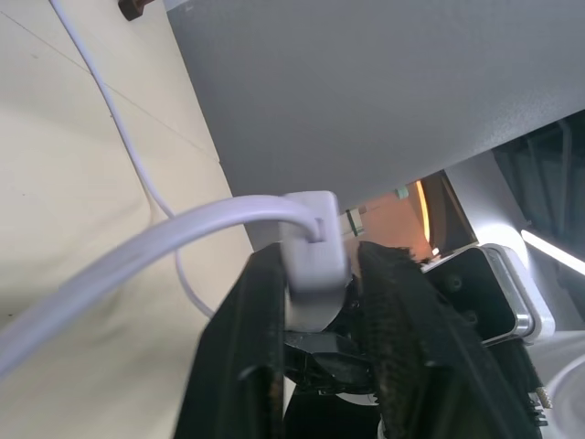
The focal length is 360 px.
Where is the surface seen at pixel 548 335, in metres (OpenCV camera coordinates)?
(0.098, 0.044, 0.136)

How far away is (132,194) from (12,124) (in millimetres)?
105

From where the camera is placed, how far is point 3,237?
0.563 ft

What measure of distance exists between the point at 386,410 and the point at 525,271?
0.111 meters

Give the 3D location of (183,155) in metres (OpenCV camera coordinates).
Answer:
(-0.138, -0.083, 0.457)

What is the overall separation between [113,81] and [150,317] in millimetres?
234

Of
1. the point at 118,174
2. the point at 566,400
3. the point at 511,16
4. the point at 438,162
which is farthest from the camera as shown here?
the point at 438,162

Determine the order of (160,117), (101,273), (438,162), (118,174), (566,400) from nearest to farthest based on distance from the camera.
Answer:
(101,273) → (566,400) → (118,174) → (160,117) → (438,162)

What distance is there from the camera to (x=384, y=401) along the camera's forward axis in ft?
0.248

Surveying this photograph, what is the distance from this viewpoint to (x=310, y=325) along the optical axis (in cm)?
10.6

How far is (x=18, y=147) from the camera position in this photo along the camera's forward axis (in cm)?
20.4

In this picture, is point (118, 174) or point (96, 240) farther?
point (118, 174)

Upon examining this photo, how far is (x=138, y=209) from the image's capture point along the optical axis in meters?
0.303

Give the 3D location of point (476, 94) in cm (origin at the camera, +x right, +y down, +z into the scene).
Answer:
(38.3, -26.3, 74.3)

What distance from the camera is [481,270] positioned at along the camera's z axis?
0.152 meters

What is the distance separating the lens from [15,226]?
0.181 meters

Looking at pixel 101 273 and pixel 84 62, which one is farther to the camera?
pixel 84 62

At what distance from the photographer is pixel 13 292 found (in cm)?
16.6

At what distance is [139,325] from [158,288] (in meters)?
0.045

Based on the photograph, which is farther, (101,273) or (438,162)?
(438,162)

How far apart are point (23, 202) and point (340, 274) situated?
18.9 centimetres

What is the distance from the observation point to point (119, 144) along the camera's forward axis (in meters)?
0.314
